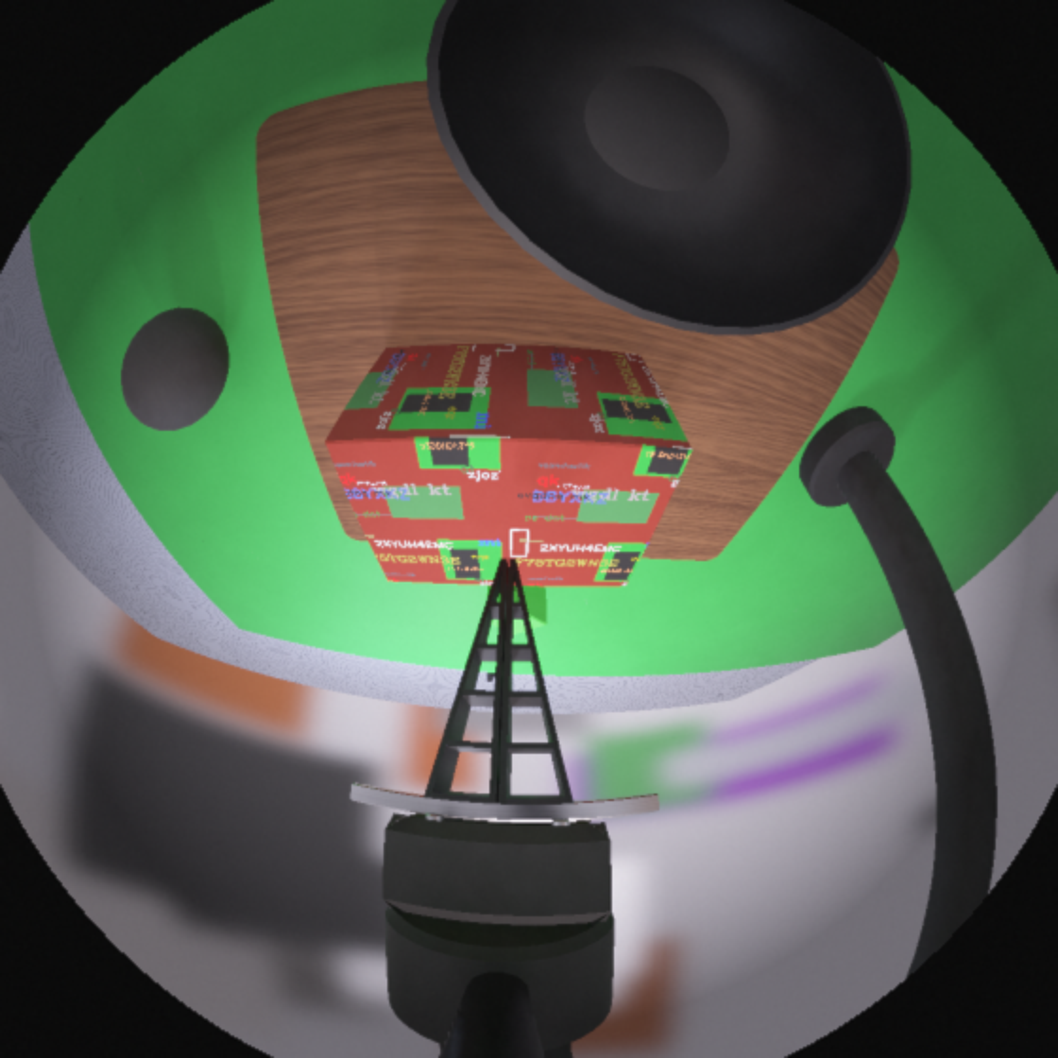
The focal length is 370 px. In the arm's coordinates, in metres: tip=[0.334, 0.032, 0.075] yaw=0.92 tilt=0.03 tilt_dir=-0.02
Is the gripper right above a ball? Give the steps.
Ball: pixel (174, 369)
Spot straight below the gripper: (509, 535)
Gap right in the image ≈ -0.150 m
Gap up in the image ≈ 0.093 m
Image right, in the arm's axes = (cos(yaw), sin(yaw)) = (cos(0.92), sin(0.92)) = (0.606, 0.796)
Image up, in the arm's axes = (-sin(yaw), cos(yaw)) = (-0.796, 0.606)
Move = gap right * image right + gap up * image up = -0.150 * (0.606, 0.796) + 0.093 * (-0.796, 0.606) = (-0.165, -0.063) m
Target = tip + move = (0.334, 0.032) + (-0.165, -0.063) = (0.169, -0.031) m
Distance to move = sqrt((-0.165)^2 + (-0.063)^2) = 0.177 m
Lined up (within 0.02 m)? 0.177 >= 0.02, so no
